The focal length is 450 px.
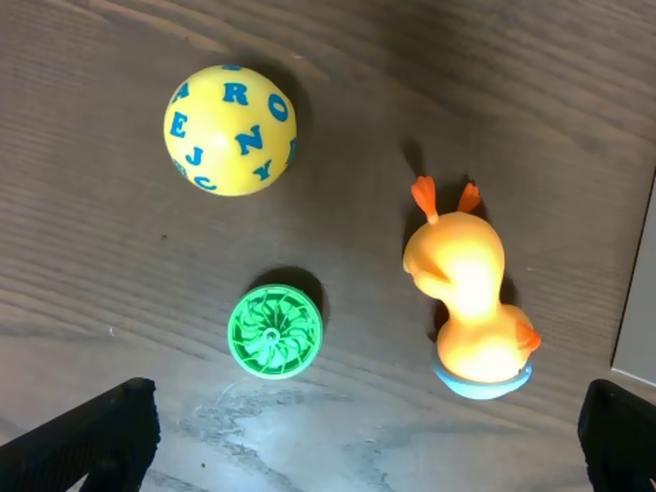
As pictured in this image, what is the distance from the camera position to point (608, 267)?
0.27 meters

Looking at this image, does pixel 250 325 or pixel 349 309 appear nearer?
pixel 250 325

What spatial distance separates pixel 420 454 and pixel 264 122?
21.2 cm

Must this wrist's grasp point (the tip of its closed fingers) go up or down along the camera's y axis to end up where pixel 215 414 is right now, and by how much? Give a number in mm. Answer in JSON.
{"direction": "down", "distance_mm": 66}

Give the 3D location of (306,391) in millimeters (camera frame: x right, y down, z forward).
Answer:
(-12, 87, 267)

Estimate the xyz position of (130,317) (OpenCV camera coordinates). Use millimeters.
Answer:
(-115, 42, 269)

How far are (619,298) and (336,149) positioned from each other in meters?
0.20

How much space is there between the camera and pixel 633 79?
27.1 centimetres

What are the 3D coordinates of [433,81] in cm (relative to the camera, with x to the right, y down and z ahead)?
(6.6, -10.2, 27.1)

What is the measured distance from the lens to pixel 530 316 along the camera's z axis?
0.27 m

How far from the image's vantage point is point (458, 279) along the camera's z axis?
22.2 centimetres

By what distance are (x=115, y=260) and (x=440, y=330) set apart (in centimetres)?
19.3

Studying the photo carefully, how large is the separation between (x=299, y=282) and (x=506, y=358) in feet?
0.41

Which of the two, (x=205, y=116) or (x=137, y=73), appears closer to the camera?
(x=205, y=116)

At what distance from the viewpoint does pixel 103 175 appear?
27.1cm

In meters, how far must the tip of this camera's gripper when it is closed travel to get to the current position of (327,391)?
0.18

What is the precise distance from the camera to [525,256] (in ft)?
0.88

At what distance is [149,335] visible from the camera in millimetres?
268

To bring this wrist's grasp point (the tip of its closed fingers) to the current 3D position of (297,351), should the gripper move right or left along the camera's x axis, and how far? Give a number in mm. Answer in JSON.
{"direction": "left", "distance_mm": 23}

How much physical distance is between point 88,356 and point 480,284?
0.743ft

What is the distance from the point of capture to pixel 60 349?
0.27m

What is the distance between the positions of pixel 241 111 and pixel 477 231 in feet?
0.43

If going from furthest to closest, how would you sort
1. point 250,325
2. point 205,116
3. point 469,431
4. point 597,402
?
1. point 469,431
2. point 250,325
3. point 205,116
4. point 597,402

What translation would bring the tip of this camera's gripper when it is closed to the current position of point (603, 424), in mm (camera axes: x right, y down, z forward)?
(49, 2, -10)

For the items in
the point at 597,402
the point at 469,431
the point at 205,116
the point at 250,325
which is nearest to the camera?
the point at 597,402

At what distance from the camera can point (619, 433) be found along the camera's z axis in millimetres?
79
